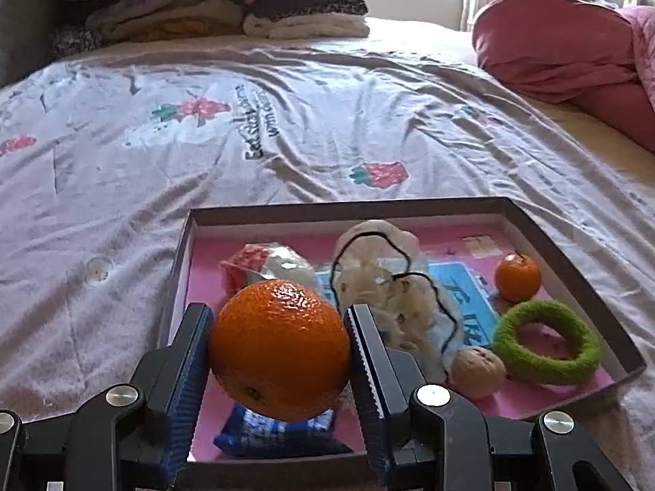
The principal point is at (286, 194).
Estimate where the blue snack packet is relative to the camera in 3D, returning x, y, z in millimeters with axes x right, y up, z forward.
[-14, -111, 181]
